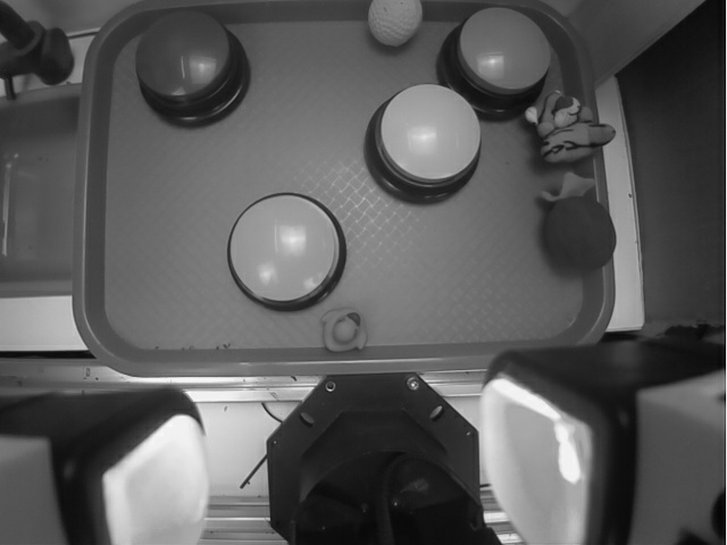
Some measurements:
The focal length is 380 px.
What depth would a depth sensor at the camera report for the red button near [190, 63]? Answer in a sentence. It's 0.268 m away.
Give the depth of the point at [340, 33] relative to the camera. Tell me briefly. Around 0.302 m.
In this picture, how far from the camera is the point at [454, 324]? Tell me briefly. Roughly 0.288 m from the viewpoint.
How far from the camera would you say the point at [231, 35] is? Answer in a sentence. The camera is 0.277 m from the point at [231, 35].
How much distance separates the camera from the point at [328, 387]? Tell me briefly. Roughly 0.264 m from the viewpoint.
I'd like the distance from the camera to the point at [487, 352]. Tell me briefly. 0.276 m, roughly.
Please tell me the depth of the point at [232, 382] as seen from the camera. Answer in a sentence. I'd estimate 0.286 m.
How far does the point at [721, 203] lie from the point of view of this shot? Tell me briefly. About 0.229 m.
